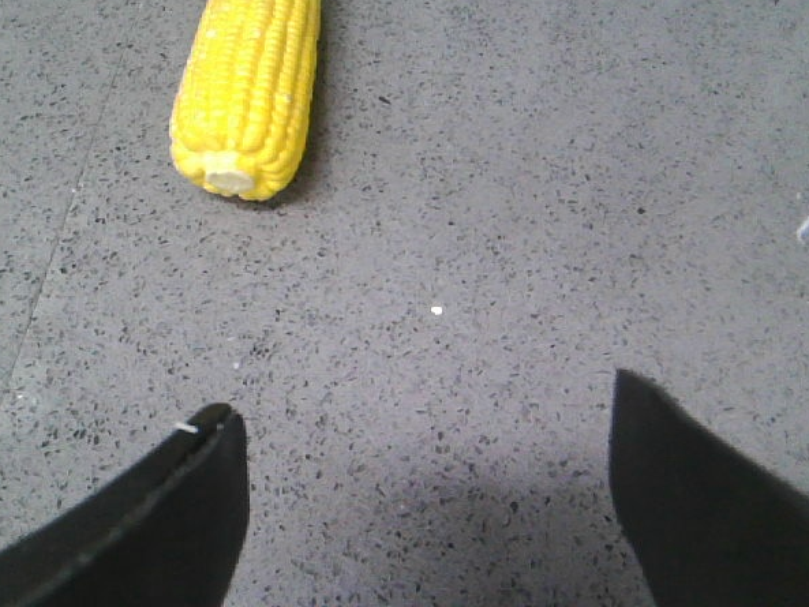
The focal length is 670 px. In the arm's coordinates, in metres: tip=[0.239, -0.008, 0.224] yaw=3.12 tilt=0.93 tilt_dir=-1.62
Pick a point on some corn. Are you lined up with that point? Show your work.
Corn: at (240, 109)
Where the gripper would land if it went straight down: (423, 561)
Offset right in the picture ~ -0.066 m
Offset up in the picture ~ 0.145 m
Picture right, in the arm's axes = (cos(yaw), sin(yaw)) = (cos(3.12), sin(3.12)) = (-1.000, 0.022)
Picture up, in the arm's axes = (-sin(yaw), cos(yaw)) = (-0.022, -1.000)
Move = offset right * picture right + offset up * picture up = -0.066 * (-1.000, 0.022) + 0.145 * (-0.022, -1.000) = (0.063, -0.146) m
Goal = tip + move = (0.239, -0.008) + (0.063, -0.146) = (0.302, -0.154) m
Length of the move = sqrt(0.063**2 + (-0.146)**2) = 0.159 m
Lined up (within 0.02 m)? 0.159 >= 0.02, so no
